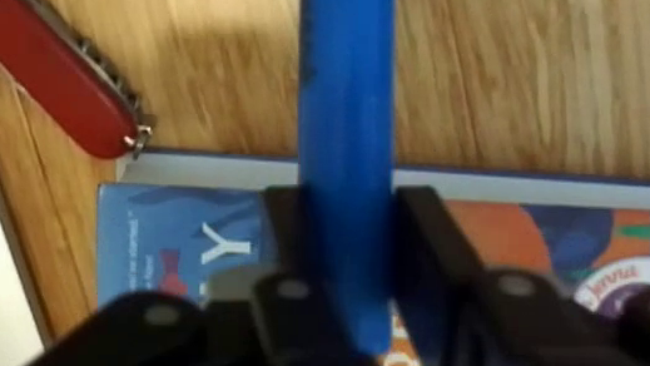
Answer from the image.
The range from the camera to the spot at pixel x=26, y=263 is 303 mm.
A string stretched from the spot at pixel x=326, y=78 to the spot at pixel x=80, y=260 would measure 171 mm.
Measured from the camera, the spot at pixel x=546, y=212 is 267 mm away.
The depth of the spot at pixel x=80, y=260 is 303 mm.
The camera sees the spot at pixel x=8, y=230 at a depth of 288 mm.
The actual distance between the spot at pixel x=26, y=263 and the spot at pixel x=8, y=230 is close to 19 mm.
